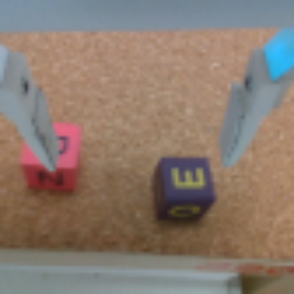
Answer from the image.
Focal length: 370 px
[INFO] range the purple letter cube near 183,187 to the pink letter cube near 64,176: 79 mm.
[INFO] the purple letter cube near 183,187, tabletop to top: 35 mm.
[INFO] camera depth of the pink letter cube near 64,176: 246 mm.
